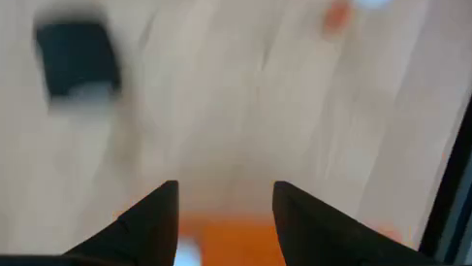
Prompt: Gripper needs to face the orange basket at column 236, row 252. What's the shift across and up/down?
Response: 1.9 cm right, 9.7 cm down

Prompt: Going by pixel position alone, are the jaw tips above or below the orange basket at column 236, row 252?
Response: above

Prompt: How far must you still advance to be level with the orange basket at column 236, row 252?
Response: ~8.7 cm

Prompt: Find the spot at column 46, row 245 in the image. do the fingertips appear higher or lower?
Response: higher

